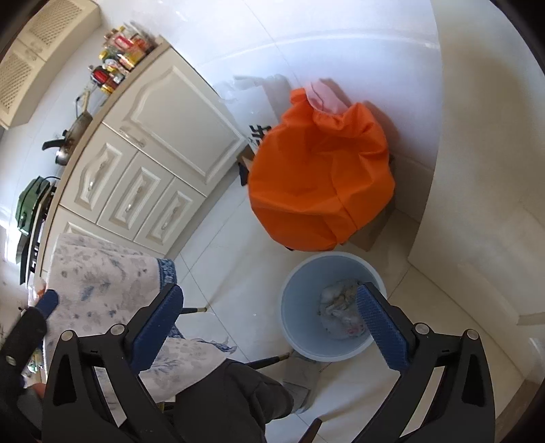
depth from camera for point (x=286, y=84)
approx. 0.466 metres
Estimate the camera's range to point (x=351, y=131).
approx. 0.359 metres
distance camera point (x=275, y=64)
approx. 0.420 metres
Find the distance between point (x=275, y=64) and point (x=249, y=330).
approx. 0.907 metres
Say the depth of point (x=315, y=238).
approx. 0.467 metres
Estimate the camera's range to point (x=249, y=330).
approx. 0.771 metres
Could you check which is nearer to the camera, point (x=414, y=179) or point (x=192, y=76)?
point (x=414, y=179)
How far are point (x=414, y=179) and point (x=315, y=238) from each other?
approx. 0.309 metres
